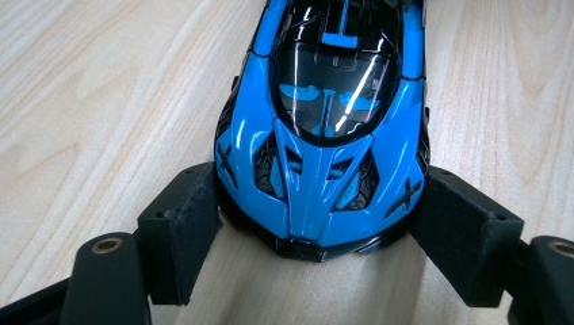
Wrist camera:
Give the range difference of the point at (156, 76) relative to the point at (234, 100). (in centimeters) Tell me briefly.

Roughly 4.4 cm farther from the camera.

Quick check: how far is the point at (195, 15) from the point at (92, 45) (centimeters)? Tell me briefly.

They're about 5.1 cm apart.

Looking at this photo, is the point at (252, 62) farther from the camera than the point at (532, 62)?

no

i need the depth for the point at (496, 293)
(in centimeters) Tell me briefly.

Around 6.6 cm.

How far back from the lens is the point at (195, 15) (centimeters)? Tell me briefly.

Approximately 14.6 cm.

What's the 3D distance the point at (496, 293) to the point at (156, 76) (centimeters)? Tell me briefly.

Roughly 14.2 cm.

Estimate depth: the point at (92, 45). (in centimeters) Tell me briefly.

13.9 cm or so.

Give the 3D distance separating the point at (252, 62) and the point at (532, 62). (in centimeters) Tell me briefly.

Somewhere around 13.1 cm.

